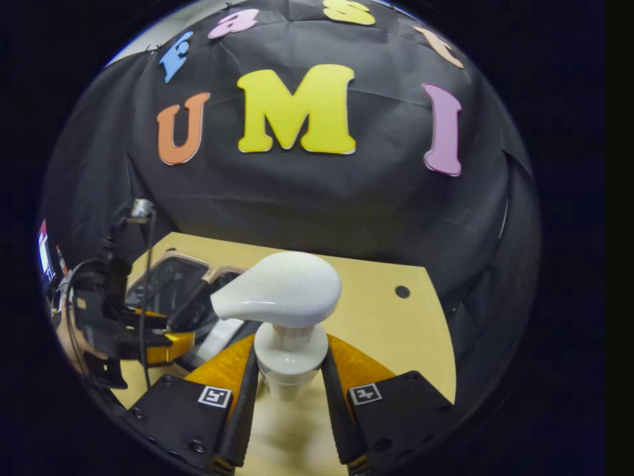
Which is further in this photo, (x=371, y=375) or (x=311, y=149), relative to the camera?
(x=311, y=149)

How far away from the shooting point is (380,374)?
0.08 metres

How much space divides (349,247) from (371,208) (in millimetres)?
171

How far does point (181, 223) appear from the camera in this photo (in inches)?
25.76

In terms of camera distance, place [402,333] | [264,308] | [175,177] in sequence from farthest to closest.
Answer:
[175,177] > [402,333] > [264,308]

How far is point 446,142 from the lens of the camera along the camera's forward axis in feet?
1.74

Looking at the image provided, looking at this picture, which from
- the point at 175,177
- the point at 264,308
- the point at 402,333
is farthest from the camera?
the point at 175,177

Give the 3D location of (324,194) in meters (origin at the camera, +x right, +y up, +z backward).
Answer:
(0.025, 0.151, -0.644)

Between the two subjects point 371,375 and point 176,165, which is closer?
point 371,375

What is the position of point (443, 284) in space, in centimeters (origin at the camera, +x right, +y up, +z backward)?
(55.2, -20.7, -80.3)

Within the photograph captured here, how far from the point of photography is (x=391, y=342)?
40.9 cm

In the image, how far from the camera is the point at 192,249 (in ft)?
2.12

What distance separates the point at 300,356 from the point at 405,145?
66.2 cm

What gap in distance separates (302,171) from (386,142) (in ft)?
0.90

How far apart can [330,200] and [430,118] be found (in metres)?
0.45

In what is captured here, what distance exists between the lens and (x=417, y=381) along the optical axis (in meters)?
0.06

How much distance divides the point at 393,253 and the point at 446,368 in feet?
1.58

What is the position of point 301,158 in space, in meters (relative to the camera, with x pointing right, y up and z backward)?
(-0.039, 0.265, -0.602)

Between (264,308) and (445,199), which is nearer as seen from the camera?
(264,308)

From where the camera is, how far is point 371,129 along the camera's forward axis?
547 mm

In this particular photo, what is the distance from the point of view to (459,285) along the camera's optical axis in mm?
803

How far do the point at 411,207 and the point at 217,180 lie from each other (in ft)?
2.05

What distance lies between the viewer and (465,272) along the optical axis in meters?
0.76
